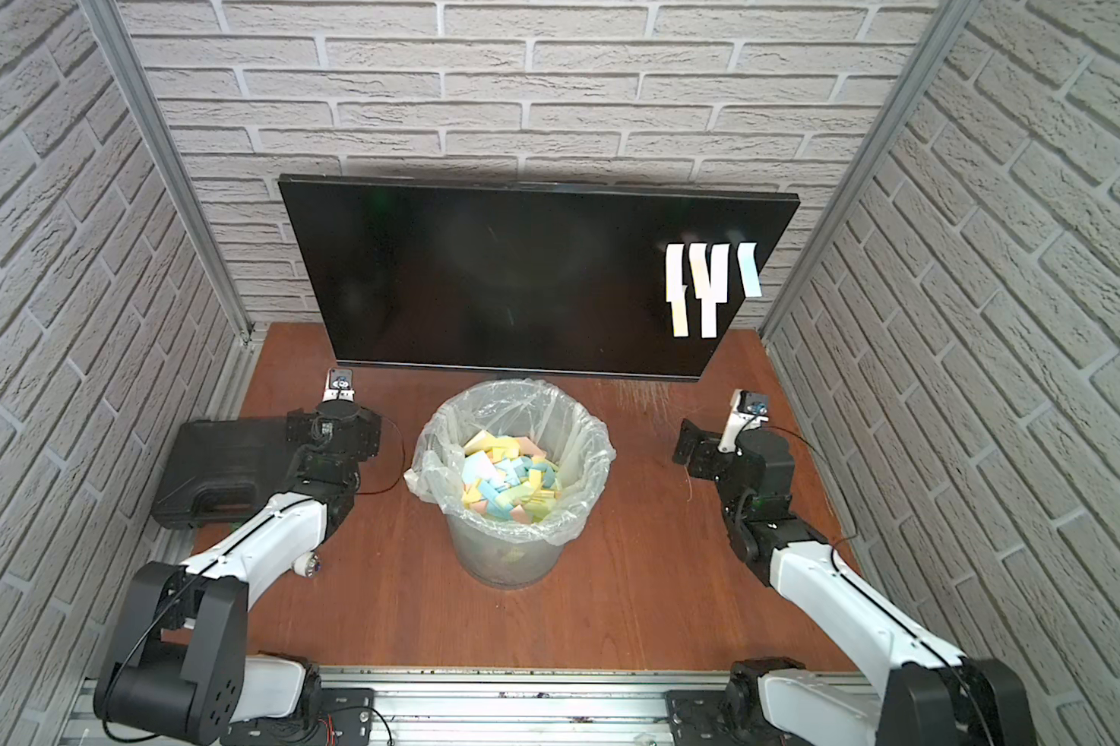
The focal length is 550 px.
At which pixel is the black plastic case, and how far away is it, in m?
(214, 464), 0.932 m
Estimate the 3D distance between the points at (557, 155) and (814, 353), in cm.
65.7
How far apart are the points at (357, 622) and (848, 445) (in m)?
0.91
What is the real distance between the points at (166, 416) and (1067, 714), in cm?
131.1
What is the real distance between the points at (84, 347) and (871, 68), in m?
1.23
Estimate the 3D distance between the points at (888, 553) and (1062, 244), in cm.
51.9
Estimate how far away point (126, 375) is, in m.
0.85
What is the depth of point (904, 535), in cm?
87.1
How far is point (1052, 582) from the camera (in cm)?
64.4
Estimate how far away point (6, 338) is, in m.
0.63
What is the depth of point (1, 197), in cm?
61.8
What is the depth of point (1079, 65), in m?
0.62
